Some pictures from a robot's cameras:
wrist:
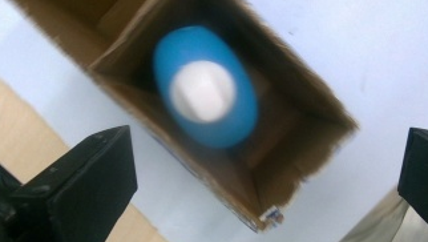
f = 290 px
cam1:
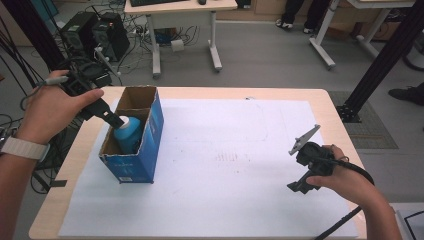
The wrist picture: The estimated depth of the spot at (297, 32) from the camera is 13.0 inches.
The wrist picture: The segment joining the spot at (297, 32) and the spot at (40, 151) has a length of 13.3 inches.
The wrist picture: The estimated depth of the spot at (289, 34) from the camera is 13.0 inches.
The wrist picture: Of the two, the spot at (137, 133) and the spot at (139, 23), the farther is the spot at (137, 133).
